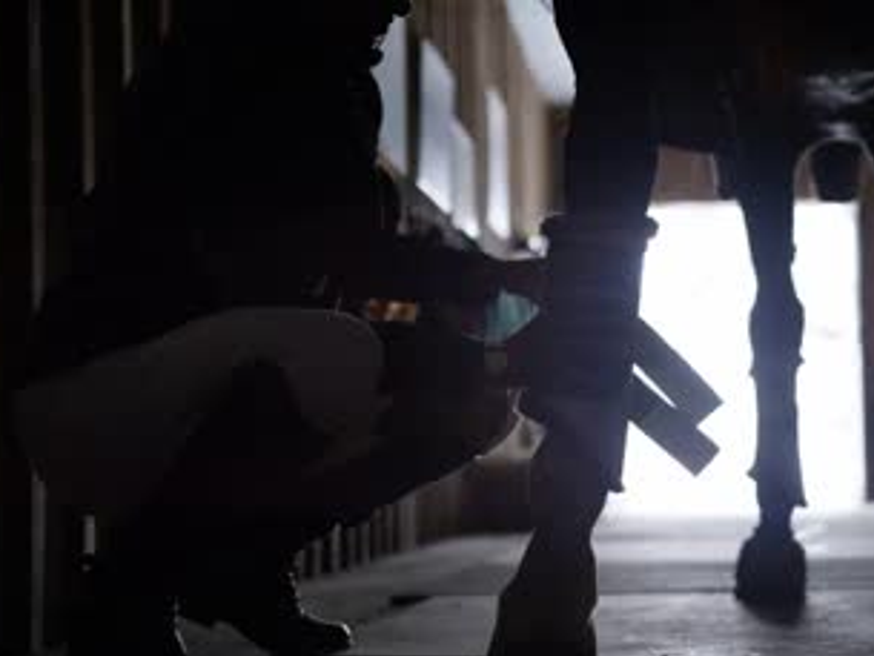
### Say the depth of pixel [328, 239]. (Unit: feet) Reply in plain English.
7.2 ft.

### What is the depth value of the light-colored pants? (Unit: feet) Reply in plain English.
That's 6.2 ft.

### what is distance between pixel [328, 239] and the light-colored pants at [179, 391]
(Unit: feet) Reply in plain English.
I'd say 1.2 ft.

### I need to know: is pixel [600, 287] over 5 ft from the camera?
Yes

### What's the z-distance of pixel [90, 617] from the camera? (Unit: feet) Reply in plain English.
Estimated at 6.2 ft.

### Depth reading at pixel [302, 373]? (Unit: feet) Reply in plain English.
I'd say 6.2 ft.

### distance from pixel [302, 373] to pixel [90, 617]? (Unit: feet) Reply in plain English.
1.0 ft or so.

